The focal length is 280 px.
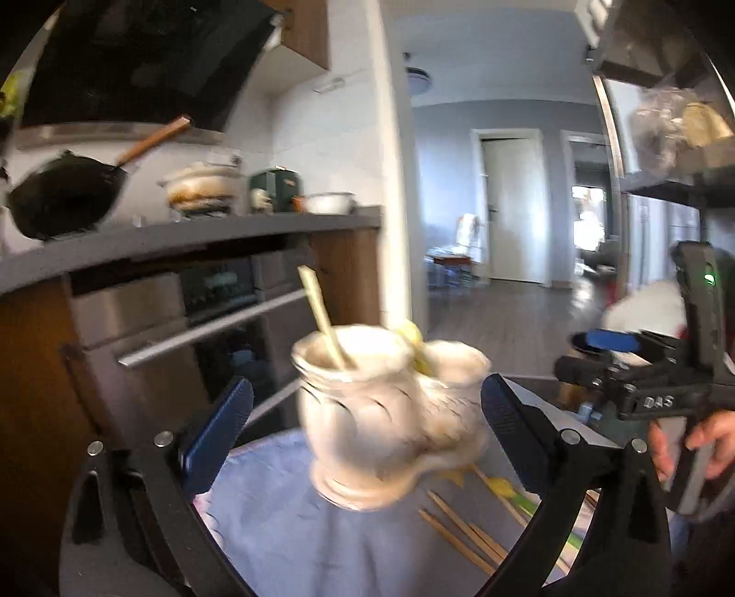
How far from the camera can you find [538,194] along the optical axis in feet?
9.969

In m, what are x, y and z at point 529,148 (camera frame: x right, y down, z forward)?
(2.211, -2.049, 2.919)

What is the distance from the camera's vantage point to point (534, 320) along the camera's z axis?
2.094m

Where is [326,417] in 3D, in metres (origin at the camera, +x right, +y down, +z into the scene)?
(-0.026, 0.079, 0.180)

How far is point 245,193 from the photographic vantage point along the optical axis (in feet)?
3.731

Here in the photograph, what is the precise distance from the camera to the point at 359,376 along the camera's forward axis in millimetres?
171

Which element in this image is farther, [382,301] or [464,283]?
[464,283]

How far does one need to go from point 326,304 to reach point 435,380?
2.096 feet

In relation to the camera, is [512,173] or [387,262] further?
[512,173]

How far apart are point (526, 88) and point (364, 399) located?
4.071 meters

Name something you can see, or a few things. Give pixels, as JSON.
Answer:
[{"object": "wooden chopstick", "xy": [322, 312]}]

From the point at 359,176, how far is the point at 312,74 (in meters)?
0.621

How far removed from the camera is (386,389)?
0.183 m

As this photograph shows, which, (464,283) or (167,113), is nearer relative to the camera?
(167,113)

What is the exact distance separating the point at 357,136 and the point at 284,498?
121.8 centimetres

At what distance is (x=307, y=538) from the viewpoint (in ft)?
0.559

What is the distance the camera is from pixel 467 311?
2.456m

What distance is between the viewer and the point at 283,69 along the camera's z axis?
0.939 m
